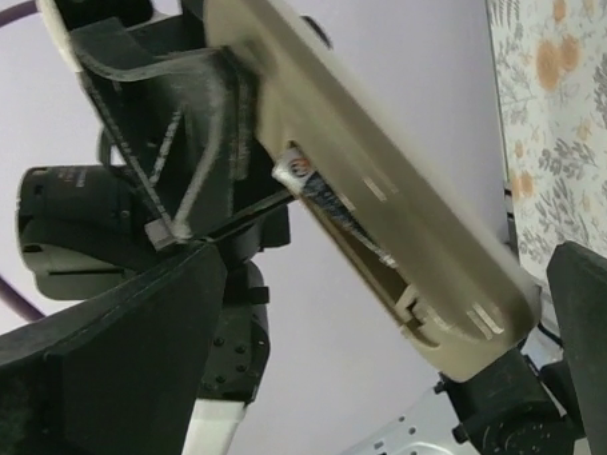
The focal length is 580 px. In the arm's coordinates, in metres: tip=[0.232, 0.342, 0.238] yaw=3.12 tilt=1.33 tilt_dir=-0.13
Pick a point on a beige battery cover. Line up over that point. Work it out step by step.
Beige battery cover: pixel (456, 292)
Where the gripper would land: (386, 256)
Gap right in the picture ≈ 0.018 m
Gap up in the picture ≈ 0.005 m, after correcting for the viewing angle (in raw pixels, the point is below the landing spot)
Picture right, in the arm's axes = (cos(yaw), sin(yaw)) = (cos(3.12), sin(3.12)) = (-1.000, 0.022)
Picture up, in the arm's axes = (-sin(yaw), cos(yaw)) = (-0.022, -1.000)
Move = gap right × picture right + gap up × picture up = 0.018 × (-1.000, 0.022) + 0.005 × (-0.022, -1.000) = (-0.018, -0.005) m
Goal = tip + move = (0.232, 0.342) + (-0.018, -0.005) = (0.214, 0.337) m
Distance to move = √((-0.018)² + (-0.005)²) = 0.019 m
Lined up before the move (within 0.02 m)? 0.019 < 0.02, so yes
